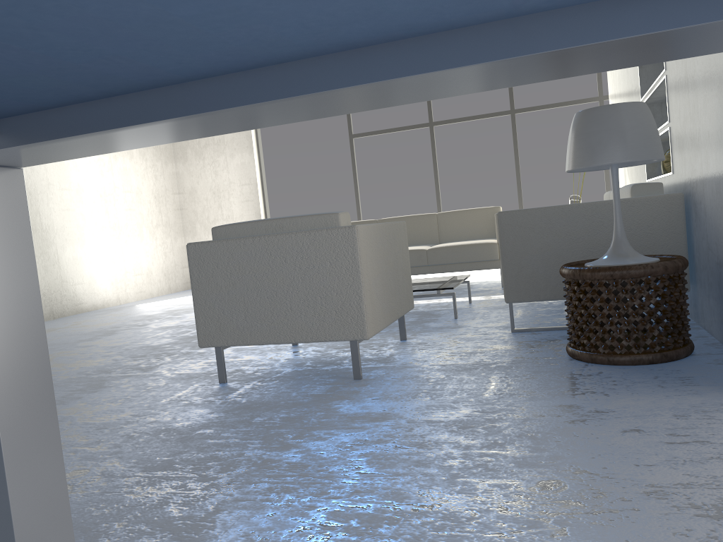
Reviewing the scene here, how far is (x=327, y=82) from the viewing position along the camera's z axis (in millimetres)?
628

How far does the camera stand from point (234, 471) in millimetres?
1584

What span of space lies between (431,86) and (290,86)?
0.15 metres

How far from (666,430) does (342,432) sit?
854 millimetres

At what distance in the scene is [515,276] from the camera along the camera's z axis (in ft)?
9.73

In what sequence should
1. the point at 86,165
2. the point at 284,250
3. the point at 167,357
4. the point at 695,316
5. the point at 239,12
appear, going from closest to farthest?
the point at 239,12
the point at 284,250
the point at 695,316
the point at 167,357
the point at 86,165

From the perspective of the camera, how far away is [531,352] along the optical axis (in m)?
2.57

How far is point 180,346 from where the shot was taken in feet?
12.2

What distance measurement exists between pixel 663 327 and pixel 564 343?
0.54 m

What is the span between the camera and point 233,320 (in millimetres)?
2538

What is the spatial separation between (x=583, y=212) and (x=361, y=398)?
1.42 m

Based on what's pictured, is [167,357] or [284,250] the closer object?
[284,250]

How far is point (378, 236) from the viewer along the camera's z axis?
8.56 feet

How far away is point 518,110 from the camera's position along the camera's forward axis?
7.23m

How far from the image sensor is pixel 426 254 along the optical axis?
16.8 feet

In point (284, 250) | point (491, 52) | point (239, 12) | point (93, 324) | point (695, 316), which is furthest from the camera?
point (93, 324)

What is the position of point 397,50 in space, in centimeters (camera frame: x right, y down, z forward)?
(4, -21, 60)

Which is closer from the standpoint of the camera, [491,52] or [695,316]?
[491,52]

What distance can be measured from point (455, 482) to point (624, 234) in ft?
4.56

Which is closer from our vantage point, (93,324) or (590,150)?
(590,150)

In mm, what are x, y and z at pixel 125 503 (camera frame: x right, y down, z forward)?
(-549, 540, 1455)

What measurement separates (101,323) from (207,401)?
3514mm

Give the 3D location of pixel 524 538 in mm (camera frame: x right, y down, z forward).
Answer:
(290, 476, 1112)
